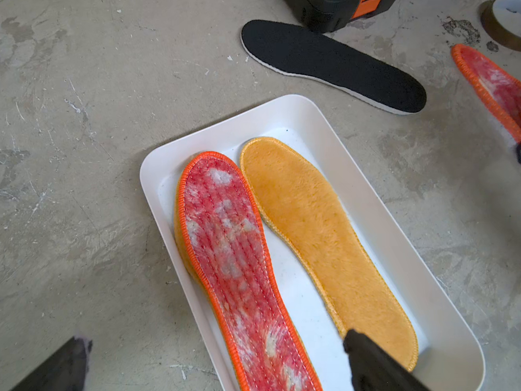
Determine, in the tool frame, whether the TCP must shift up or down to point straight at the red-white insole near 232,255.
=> down
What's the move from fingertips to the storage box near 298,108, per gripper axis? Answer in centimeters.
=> 8.0 right, 4.2 up and 22.8 forward
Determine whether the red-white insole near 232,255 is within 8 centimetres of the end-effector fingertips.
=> No
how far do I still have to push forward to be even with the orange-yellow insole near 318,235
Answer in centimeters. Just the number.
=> 14.9
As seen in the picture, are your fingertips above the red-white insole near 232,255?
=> No
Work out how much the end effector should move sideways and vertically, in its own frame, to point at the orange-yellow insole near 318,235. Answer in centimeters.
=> 9.1 right and 5.3 down
